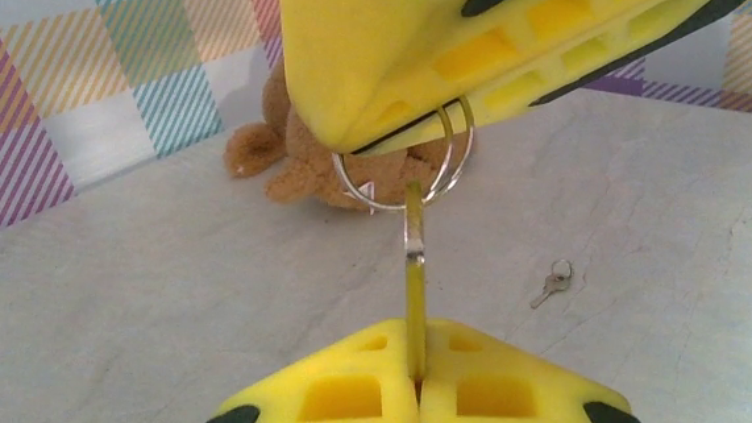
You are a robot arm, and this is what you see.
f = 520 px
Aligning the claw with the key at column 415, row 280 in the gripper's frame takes 1 mm to the left and 22 mm up.
